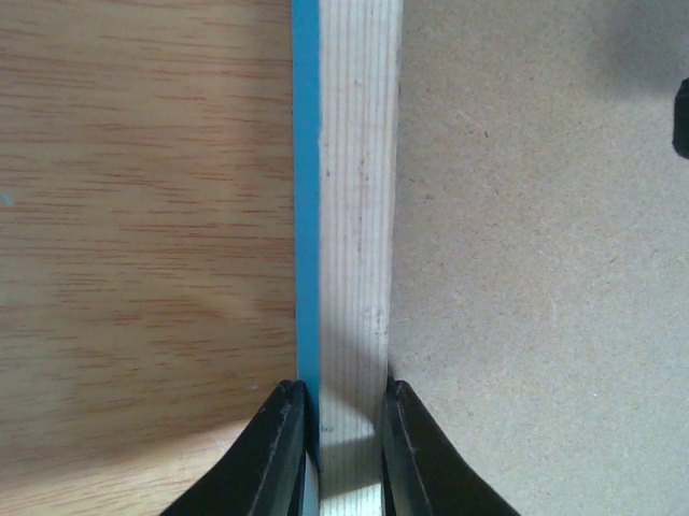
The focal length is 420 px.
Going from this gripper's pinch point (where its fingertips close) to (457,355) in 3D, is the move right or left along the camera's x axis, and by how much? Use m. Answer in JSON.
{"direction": "right", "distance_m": 0.027}

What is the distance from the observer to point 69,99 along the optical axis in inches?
2.84

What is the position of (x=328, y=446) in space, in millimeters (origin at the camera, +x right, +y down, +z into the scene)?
(-2, 37, 81)

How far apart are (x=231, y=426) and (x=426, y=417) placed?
0.158 ft

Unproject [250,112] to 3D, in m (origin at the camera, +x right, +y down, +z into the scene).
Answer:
(-0.018, -0.028, 0.082)

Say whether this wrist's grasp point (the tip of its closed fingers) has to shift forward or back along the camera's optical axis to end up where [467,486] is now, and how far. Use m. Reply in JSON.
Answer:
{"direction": "back", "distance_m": 0.041}

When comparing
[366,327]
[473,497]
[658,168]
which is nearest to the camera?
[473,497]

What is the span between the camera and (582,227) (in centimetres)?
10.2

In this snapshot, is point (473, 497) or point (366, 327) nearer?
point (473, 497)

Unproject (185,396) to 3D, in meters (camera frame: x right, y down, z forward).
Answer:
(-0.034, 0.031, 0.092)

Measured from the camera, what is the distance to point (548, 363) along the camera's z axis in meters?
0.108

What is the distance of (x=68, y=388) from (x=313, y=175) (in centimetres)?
6.5

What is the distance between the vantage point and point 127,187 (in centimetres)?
7.8

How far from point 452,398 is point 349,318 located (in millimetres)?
42

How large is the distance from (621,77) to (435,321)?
0.234ft

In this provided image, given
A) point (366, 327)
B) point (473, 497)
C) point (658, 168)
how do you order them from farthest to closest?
point (658, 168) > point (366, 327) > point (473, 497)

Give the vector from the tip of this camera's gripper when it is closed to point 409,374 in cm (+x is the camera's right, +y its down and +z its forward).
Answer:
(1.5, -0.6, 0.1)

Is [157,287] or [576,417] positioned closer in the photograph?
[157,287]

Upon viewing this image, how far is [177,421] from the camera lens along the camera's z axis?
3.66 inches

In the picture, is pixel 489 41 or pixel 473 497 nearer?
pixel 473 497

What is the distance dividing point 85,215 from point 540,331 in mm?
105

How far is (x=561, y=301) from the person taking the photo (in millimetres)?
105

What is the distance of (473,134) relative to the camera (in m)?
0.088

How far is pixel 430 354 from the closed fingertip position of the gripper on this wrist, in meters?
0.023

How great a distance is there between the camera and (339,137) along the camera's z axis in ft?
0.230

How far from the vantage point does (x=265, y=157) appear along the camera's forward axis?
8.5 cm

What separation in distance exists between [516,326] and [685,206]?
2.26 inches
